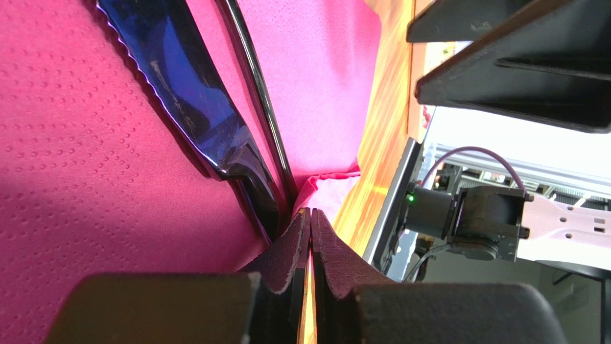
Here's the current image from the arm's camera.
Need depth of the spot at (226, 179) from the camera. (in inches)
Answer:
It's about 3.9 inches away.
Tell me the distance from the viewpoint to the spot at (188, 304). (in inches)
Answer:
That's 1.2 inches.
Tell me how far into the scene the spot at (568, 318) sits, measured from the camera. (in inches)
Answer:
Looks like 132.3 inches.
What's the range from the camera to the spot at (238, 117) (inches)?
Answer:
3.9 inches or so.
